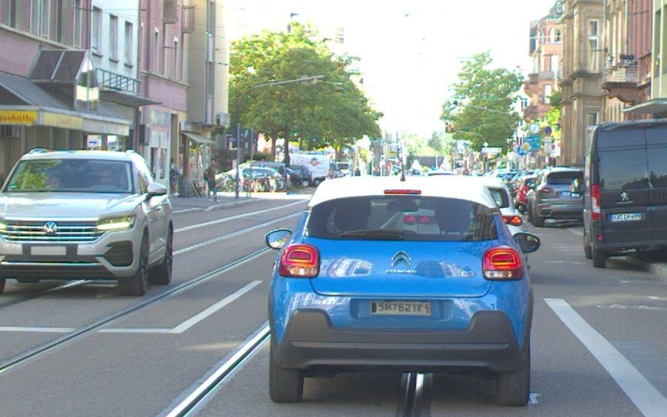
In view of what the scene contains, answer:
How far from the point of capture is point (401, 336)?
15153mm

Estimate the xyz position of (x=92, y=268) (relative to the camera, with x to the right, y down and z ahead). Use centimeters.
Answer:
(-279, 69, 2884)

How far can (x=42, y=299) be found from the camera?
27.1 m

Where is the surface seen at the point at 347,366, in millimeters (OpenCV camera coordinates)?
(86, 956, 15173)

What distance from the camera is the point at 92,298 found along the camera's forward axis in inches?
1076

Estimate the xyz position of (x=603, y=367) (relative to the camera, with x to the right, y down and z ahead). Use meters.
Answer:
(2.11, 1.24, 19.36)

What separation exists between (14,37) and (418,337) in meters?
49.2

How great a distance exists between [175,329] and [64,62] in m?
47.8

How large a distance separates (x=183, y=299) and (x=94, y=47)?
1721 inches

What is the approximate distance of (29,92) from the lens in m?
61.5

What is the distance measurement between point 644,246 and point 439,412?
2684 cm

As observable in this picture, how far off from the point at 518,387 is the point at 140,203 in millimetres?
13939

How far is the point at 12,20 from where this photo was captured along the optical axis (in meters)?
62.5

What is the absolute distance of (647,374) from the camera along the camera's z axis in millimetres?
18838

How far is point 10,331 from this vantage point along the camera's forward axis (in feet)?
72.4

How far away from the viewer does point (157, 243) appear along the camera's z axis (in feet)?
94.8

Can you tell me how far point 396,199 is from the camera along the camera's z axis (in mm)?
15659
